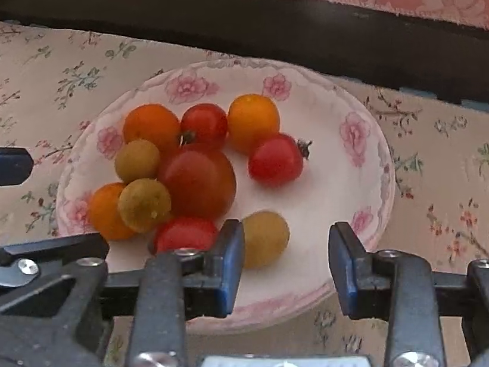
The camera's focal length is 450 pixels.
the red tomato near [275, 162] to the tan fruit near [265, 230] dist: 4.4 cm
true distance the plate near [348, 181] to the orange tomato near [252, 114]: 6.6 cm
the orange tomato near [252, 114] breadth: 3.0 cm
